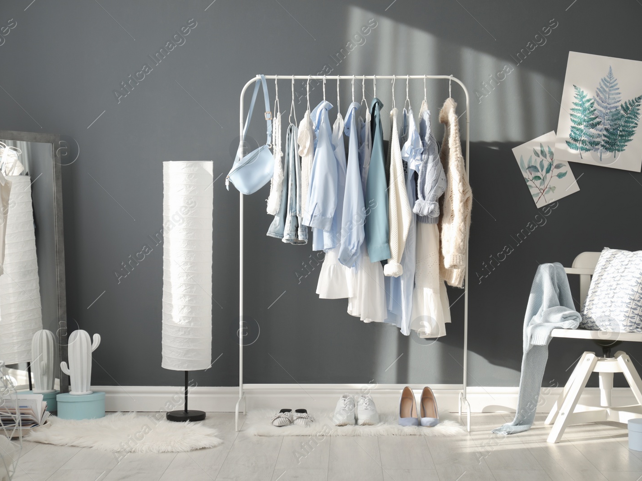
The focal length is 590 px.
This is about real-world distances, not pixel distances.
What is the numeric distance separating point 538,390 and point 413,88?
1666 mm

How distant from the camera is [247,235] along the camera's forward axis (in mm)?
3196

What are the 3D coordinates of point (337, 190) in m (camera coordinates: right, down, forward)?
(0.08, -0.23, 2.76)

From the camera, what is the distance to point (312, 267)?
319 centimetres

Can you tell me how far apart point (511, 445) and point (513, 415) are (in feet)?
1.85

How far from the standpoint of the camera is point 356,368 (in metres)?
3.18

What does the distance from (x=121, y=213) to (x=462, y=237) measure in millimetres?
1832

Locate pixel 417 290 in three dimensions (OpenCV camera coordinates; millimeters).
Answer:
(468, 244, 2834)

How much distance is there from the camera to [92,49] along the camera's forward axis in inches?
128

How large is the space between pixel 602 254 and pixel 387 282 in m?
1.07

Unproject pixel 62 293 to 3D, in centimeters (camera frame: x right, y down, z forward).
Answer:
(-137, 28, 316)

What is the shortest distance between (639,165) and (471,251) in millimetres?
1013

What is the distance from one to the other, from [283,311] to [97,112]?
149cm

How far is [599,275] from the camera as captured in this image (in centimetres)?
280

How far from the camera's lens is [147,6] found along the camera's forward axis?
127 inches

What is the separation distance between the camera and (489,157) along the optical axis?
3.16 m

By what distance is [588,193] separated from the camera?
3154 millimetres

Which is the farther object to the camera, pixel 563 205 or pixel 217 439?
pixel 563 205

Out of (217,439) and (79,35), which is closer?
(217,439)

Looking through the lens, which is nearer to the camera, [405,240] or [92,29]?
[405,240]

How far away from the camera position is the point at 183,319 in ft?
9.62
